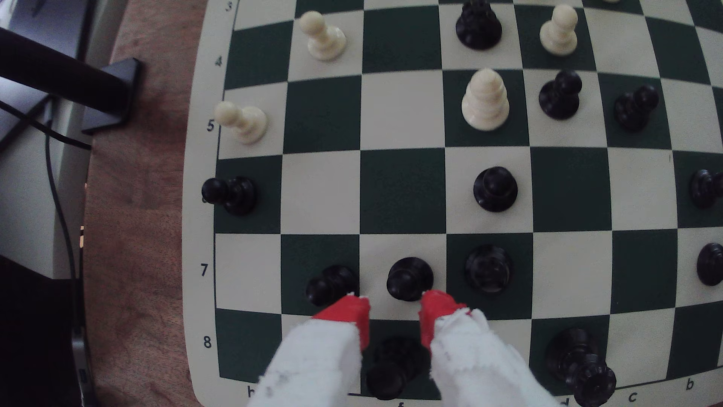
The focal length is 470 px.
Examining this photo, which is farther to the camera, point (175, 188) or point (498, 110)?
point (175, 188)

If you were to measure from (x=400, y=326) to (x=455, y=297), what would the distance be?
2.6 cm

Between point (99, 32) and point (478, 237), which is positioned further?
point (99, 32)

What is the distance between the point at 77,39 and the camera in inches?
8.91

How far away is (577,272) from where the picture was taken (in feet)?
0.587

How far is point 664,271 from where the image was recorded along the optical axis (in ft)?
0.560

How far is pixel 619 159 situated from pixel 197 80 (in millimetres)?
209

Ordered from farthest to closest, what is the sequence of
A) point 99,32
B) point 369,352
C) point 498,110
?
point 99,32 > point 369,352 > point 498,110

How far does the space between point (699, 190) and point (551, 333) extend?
0.319 feet

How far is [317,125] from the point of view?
0.202 m

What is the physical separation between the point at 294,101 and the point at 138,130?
0.320 ft

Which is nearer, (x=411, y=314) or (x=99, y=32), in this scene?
(x=411, y=314)

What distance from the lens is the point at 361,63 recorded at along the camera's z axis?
0.659 ft

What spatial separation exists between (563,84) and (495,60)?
4.2 centimetres

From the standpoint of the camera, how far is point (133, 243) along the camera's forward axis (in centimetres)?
22.1

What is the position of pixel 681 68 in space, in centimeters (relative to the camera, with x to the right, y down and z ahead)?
(15.0, -7.2, 17.1)

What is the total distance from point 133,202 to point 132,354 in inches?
3.44

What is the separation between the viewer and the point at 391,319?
192 millimetres

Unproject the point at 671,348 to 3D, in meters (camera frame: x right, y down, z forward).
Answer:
(0.138, 0.064, 0.168)

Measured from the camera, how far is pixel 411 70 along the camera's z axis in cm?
19.6

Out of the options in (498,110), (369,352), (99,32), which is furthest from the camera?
(99,32)

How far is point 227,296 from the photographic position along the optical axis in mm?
207

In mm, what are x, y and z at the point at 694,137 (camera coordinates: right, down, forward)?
(150, -36, 169)
